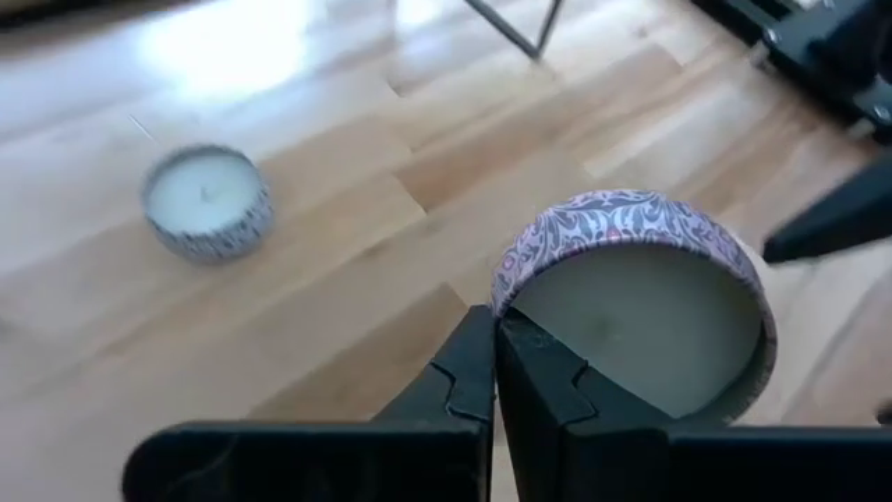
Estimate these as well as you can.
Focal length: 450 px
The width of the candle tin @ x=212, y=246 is 58 millimetres.
